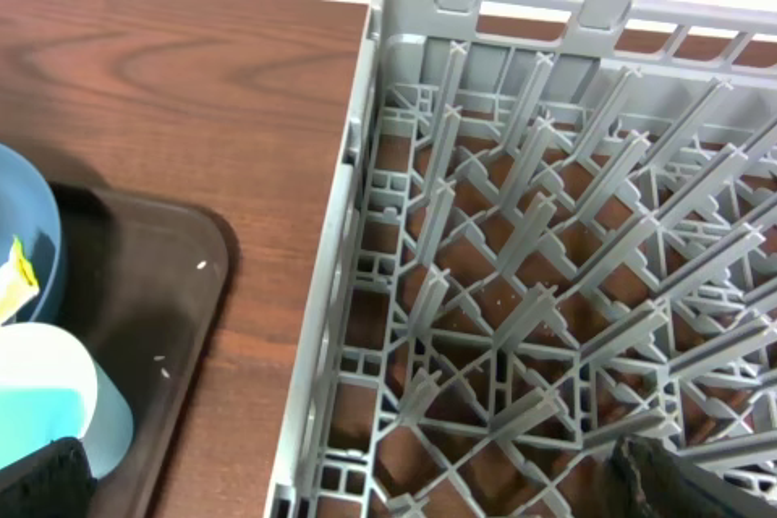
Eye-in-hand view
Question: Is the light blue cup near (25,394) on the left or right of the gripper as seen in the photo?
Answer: left

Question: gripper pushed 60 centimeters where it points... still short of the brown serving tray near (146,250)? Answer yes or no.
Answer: no

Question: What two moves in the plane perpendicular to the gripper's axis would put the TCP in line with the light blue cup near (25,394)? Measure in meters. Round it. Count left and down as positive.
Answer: (0.16, 0.09)

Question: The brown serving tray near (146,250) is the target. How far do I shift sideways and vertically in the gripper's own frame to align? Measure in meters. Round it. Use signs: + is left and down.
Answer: (0.13, 0.06)

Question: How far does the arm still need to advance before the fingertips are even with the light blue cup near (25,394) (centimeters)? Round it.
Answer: 15

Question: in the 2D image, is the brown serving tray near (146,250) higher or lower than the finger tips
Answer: higher

